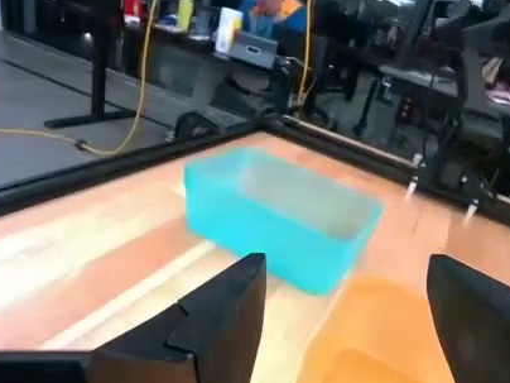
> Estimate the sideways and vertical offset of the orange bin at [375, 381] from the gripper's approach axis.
Shift 3.9 cm to the right and 17.5 cm down.
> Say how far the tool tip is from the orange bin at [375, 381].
My estimate: 23.5 cm.
